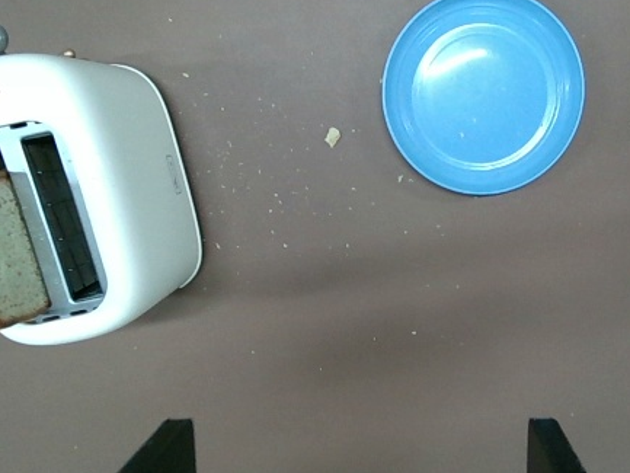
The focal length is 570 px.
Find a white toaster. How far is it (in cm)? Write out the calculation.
Location: (79, 130)
Endpoints: (24, 54), (103, 332)
Size in the image = √((103 - 24)² + (332 - 54)²) = 289 px
Actual size ≈ 21.2 cm
Distance from the camera = focal length × actual size / size in the image = 570 × 21.2 / 289 = 41.8 cm
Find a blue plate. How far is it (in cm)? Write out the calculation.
Location: (483, 83)
Endpoints: (383, 90), (584, 90)
Size in the image = 584 - 383 = 201 px
Actual size ≈ 19.8 cm
Distance from the camera = focal length × actual size / size in the image = 570 × 19.8 / 201 = 56.1 cm
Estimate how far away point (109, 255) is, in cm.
42.4
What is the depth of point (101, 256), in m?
0.425
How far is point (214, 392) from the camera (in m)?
0.617
